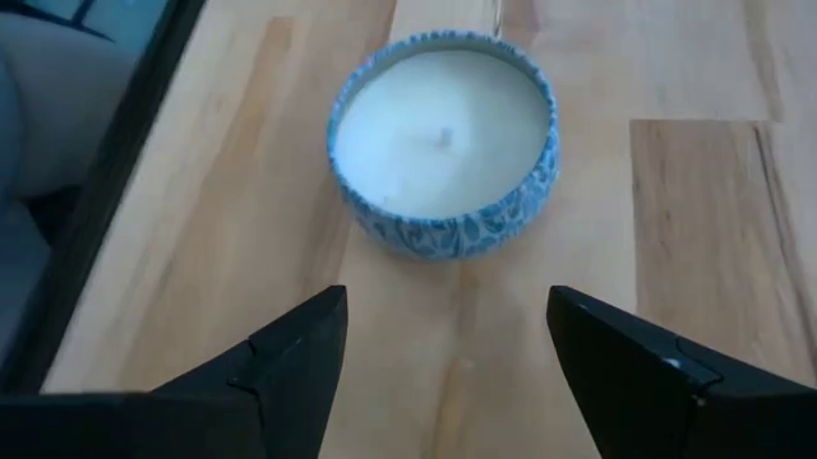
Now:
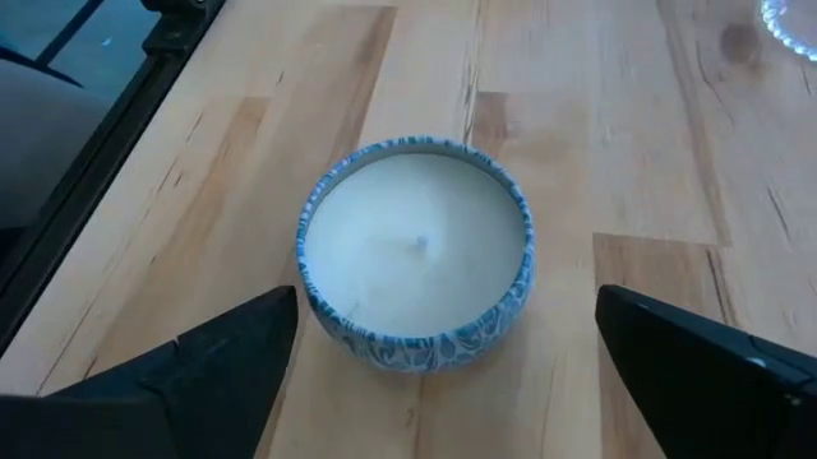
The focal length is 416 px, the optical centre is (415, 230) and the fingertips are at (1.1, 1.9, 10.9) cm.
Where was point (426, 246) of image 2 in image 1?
[451, 138]
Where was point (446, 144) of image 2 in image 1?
[469, 36]
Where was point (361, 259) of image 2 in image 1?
[390, 154]
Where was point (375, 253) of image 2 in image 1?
[403, 148]
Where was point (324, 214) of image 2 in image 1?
[353, 115]
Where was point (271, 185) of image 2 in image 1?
[303, 101]
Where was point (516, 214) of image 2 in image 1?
[539, 101]
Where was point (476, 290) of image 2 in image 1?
[500, 175]
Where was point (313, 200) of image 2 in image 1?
[341, 101]
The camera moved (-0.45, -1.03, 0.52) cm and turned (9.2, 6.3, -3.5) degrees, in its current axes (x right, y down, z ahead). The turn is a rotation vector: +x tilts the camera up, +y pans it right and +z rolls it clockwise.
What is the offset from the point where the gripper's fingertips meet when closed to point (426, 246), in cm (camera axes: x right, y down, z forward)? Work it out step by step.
In image 1: (451, 138)
Lens distortion: small
Without the rotation = (451, 138) rotated by (-9.2, -6.3, 3.5) degrees = (408, 207)
Parallax in y = 207 − 246 = -39 px
Pixels from centre = 207 − 230 = -23 px
Depth = (focal length × move down − pixels from centre × move ahead) / parallax = (416 × (-1.03) − (-23) × 0.52) / (-39) = (-428.48 − (-11.96)) / (-39) = -416.52 / (-39) = 10.7 cm
Right of the camera = (x − centre x) × depth / focal length = (426 − 415) × 10.7 / 416 = 0.3 cm
Down from the camera = (y − centre y) × depth / focal length = (246 − 230) × 10.7 / 416 = 0.4 cm
Offset = (right, down, depth) − fingertips = (0.3, 0.4, 10.7) − (1.1, 1.9, 10.9) = (-0.8, -1.5, -0.2) cm
If I closed now, would that point be between the fingertips? maybe
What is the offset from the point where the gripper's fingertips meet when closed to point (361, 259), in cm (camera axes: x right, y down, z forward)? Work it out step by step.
In image 1: (390, 154)
Lens distortion: small
Without the rotation = (390, 154) rotated by (-9.2, -6.3, 3.5) degrees = (347, 218)
Parallax in y = 218 − 259 = -41 px
Pixels from centre = 218 − 230 = -12 px
Depth = (focal length × move down − pixels from centre × move ahead) / parallax = (416 × (-1.03) − (-12) × 0.52) / (-41) = (-428.48 − (-6.24)) / (-41) = -422.24 / (-41) = 10.3 cm
Right of the camera = (x − centre x) × depth / focal length = (361 − 415) × 10.3 / 416 = -1.3 cm
Down from the camera = (y − centre y) × depth / focal length = (259 − 230) × 10.3 / 416 = 0.7 cm
Offset = (right, down, depth) − fingertips = (-1.3, 0.7, 10.3) − (1.1, 1.9, 10.9) = (-2.4, -1.2, -0.6) cm
If I closed now, would that point be between the fingertips? maybe
